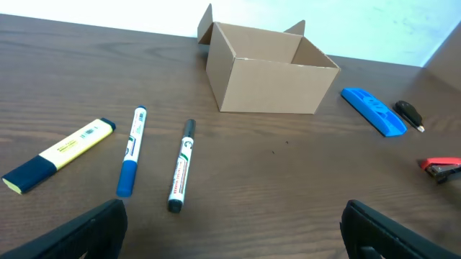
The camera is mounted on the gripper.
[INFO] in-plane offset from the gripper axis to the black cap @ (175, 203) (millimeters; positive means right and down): (-57, 100)
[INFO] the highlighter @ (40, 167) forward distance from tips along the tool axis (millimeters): 117
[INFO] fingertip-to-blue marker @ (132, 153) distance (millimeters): 207
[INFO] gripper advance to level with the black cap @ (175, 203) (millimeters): 109
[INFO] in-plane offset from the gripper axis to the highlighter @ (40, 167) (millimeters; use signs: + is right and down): (-189, 62)
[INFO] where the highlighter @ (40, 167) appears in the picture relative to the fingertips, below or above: above
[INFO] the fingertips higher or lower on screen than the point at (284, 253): higher
